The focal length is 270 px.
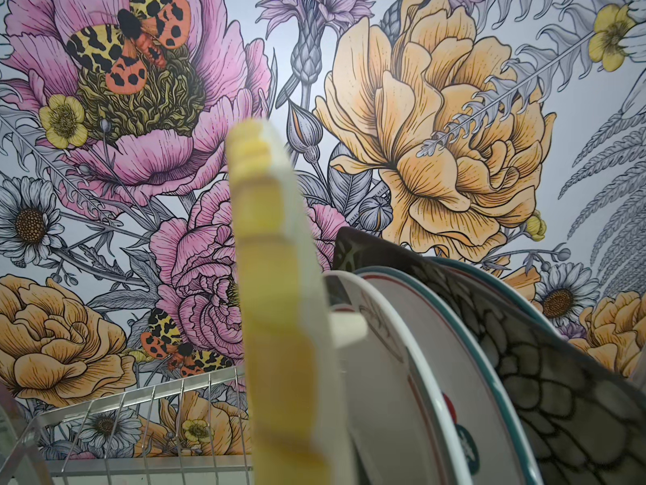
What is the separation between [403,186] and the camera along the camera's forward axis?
15.88 inches

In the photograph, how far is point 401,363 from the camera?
108mm

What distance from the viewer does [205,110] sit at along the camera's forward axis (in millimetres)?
359

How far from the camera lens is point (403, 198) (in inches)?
16.06

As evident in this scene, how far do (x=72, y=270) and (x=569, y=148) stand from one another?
2.461 feet

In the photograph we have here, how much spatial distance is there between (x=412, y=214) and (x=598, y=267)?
1.087ft

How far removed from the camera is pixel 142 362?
45.1cm

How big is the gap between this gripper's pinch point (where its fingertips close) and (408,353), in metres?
0.041

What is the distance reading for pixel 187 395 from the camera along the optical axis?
476 millimetres

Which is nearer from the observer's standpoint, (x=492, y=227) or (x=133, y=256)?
(x=133, y=256)

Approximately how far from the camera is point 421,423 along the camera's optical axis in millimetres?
97

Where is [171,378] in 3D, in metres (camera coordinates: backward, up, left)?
(-0.463, -0.227, 0.270)

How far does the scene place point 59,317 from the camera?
418 millimetres

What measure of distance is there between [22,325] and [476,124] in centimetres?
75.0

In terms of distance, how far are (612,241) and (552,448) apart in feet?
1.713

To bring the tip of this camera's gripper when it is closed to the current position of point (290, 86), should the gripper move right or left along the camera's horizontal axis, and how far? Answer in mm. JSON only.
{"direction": "left", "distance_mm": 39}

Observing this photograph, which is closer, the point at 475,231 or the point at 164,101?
the point at 164,101

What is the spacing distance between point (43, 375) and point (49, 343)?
68mm

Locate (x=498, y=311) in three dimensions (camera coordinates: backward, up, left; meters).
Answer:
(-0.106, -0.025, -0.067)

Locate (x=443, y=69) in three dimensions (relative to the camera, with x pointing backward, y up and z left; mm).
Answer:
(-368, 208, -156)

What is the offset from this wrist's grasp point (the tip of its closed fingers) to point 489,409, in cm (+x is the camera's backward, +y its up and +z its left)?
(-0.7, -0.2, -6.5)

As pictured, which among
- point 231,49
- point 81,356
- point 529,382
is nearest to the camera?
point 529,382

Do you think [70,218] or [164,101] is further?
[70,218]

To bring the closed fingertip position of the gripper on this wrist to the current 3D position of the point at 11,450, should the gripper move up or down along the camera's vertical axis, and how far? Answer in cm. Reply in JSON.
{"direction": "down", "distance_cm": 8.4}

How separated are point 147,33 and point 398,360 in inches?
16.99

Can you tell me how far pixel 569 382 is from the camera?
3.35 inches

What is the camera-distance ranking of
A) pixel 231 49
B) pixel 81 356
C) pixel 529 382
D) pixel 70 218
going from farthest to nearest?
pixel 81 356
pixel 70 218
pixel 231 49
pixel 529 382
